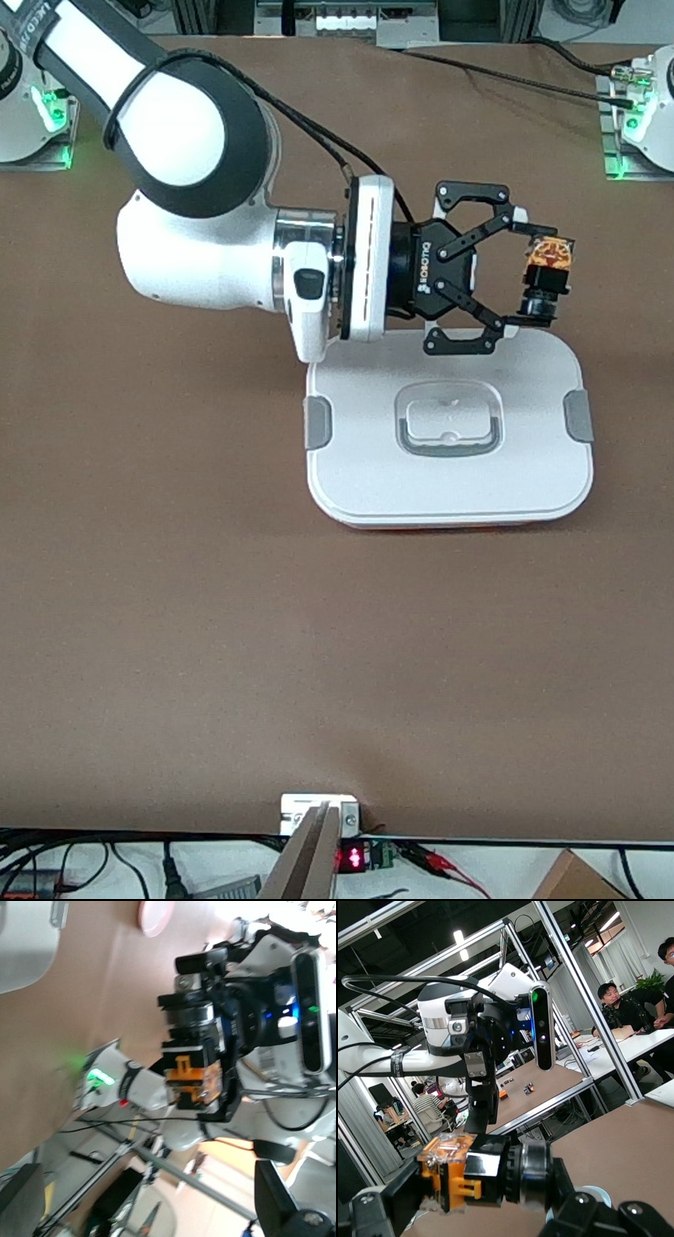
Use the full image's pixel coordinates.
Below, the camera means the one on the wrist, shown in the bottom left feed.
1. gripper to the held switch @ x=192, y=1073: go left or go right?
right
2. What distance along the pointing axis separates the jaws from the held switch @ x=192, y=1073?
7.6 cm
